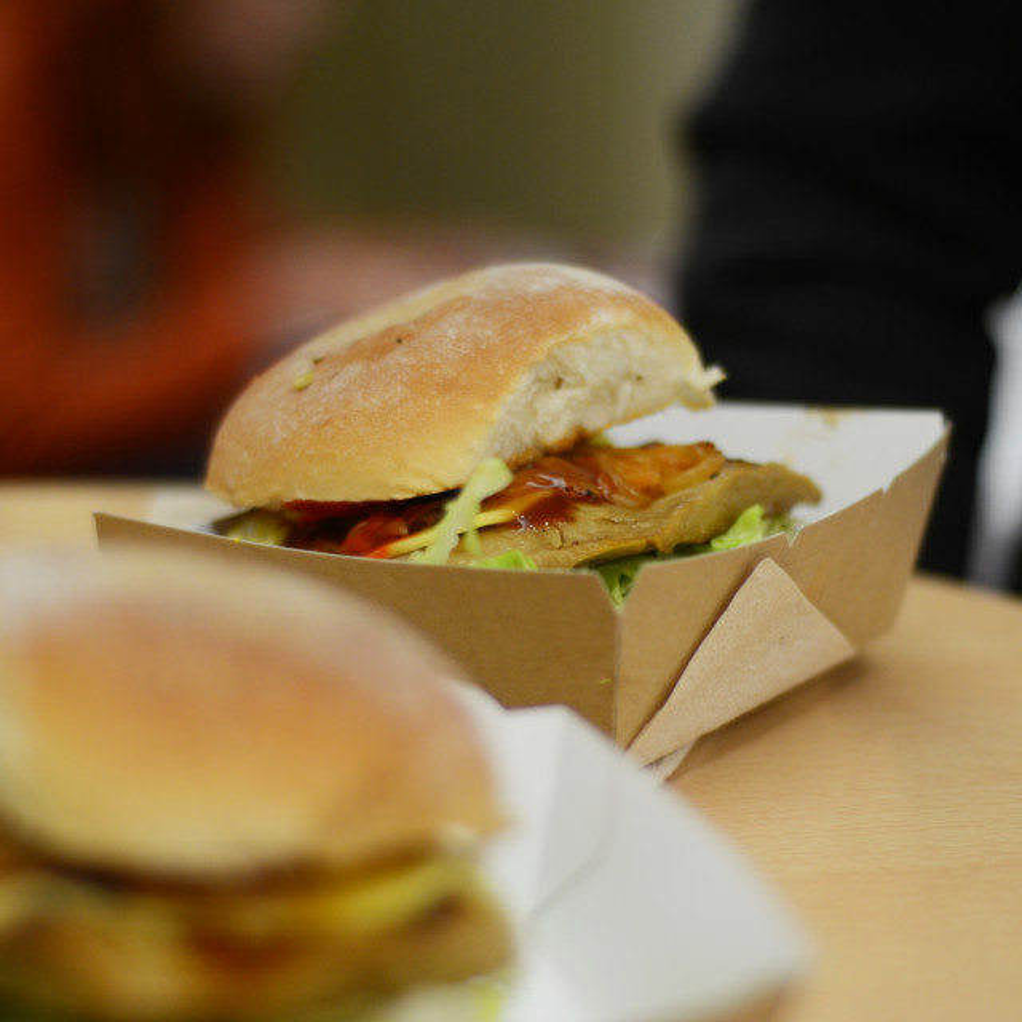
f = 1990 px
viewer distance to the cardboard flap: 416 mm
